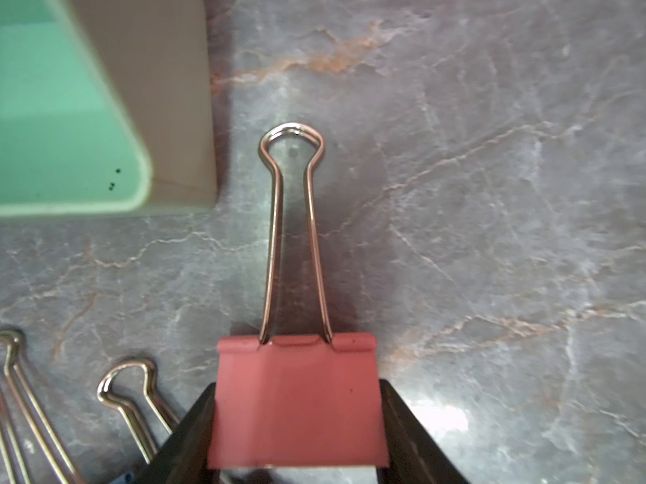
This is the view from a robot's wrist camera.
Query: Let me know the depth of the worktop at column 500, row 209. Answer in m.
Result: 0.100 m from the camera.
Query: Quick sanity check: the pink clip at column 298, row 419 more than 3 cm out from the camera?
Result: yes
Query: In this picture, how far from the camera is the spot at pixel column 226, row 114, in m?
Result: Approximately 0.090 m.
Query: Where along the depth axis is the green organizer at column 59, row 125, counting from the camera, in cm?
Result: Its depth is about 8.3 cm.
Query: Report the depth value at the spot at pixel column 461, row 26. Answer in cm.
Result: It's 9.4 cm away.
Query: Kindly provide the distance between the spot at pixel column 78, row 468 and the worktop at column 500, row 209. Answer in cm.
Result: It comes to 18.0 cm.
